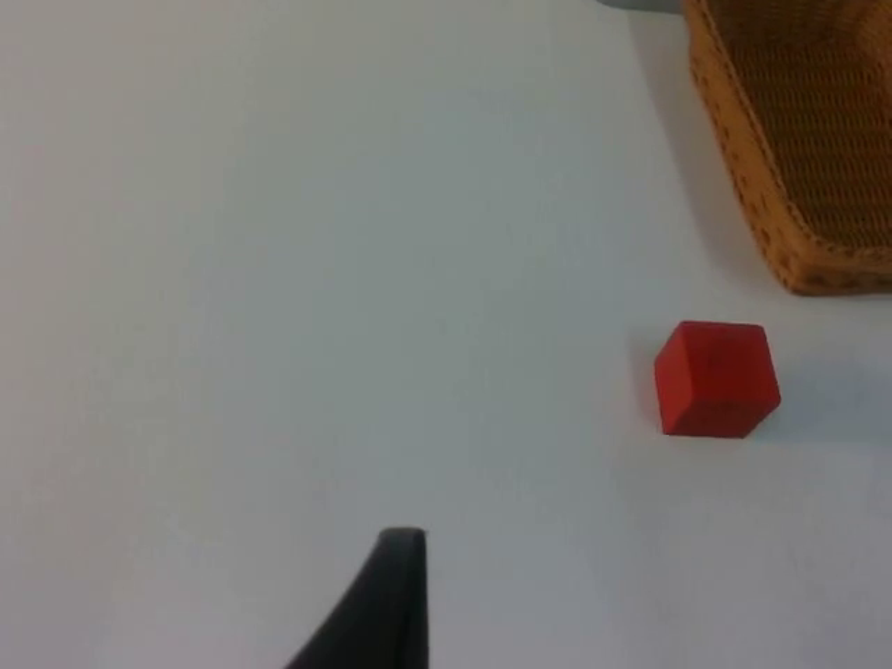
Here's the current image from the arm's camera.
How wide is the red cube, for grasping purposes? 6.6 cm.
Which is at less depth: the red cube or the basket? The red cube.
